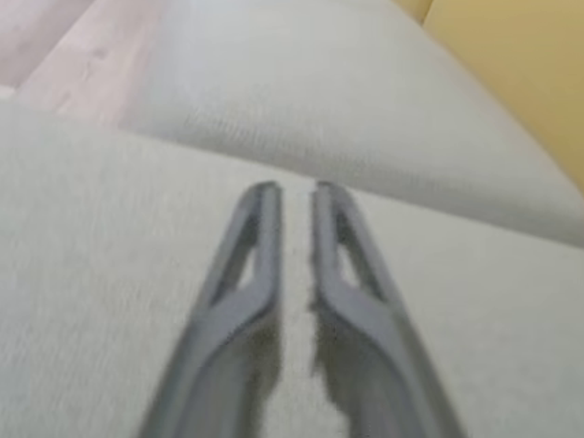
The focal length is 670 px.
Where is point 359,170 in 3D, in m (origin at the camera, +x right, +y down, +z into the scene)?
(0.071, -0.052, 0.712)

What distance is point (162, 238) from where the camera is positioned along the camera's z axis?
397 mm

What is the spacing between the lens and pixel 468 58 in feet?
4.468

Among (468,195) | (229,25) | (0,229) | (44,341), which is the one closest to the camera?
(44,341)

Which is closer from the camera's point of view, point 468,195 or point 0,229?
point 0,229

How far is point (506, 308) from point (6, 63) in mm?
1237

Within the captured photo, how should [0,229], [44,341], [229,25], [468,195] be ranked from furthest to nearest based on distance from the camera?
1. [229,25]
2. [468,195]
3. [0,229]
4. [44,341]

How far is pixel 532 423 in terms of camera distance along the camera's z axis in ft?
1.198

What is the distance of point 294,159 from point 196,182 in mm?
233

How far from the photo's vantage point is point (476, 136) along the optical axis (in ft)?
2.718

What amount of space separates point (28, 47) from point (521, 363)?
1.378 metres

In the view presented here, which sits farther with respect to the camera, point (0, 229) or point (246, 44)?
point (246, 44)

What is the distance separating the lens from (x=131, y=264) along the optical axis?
0.370 metres

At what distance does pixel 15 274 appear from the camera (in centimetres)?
33.9

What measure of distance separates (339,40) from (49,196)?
26.02 inches

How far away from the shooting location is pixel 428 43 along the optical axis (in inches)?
46.54

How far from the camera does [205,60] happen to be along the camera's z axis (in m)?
0.776

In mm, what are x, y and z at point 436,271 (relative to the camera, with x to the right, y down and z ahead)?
(98, 34, 463)

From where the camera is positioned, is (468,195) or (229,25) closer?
(468,195)

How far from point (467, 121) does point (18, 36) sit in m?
1.124

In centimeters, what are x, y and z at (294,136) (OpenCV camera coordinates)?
(0.3, -8.7, 69.9)

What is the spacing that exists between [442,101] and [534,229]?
0.213 m

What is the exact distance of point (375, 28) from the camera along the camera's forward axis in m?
1.112
